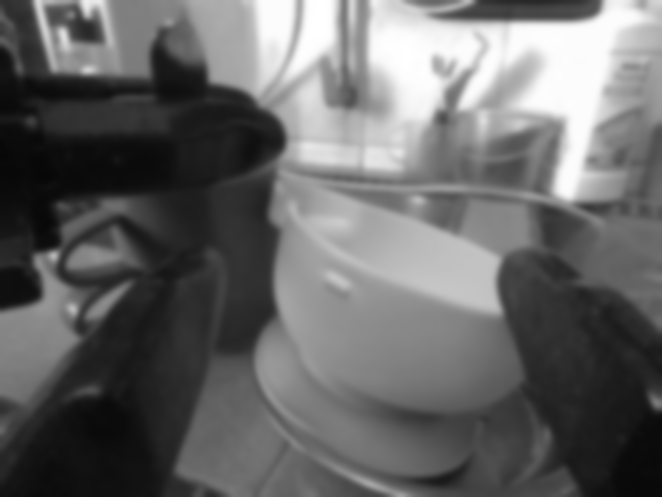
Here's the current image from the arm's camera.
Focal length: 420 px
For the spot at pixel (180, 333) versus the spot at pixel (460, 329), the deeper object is the spot at pixel (460, 329).
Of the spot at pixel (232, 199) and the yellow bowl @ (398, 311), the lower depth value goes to the yellow bowl @ (398, 311).
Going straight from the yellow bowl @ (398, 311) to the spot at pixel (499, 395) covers 4.3 centimetres.
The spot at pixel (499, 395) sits 12.6 centimetres from the camera.
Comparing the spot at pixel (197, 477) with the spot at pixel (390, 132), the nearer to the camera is the spot at pixel (197, 477).
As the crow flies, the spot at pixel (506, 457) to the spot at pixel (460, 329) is 8.2 centimetres.
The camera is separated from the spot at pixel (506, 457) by 16.0 centimetres.
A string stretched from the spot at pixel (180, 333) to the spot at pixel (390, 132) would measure 60.8 centimetres.
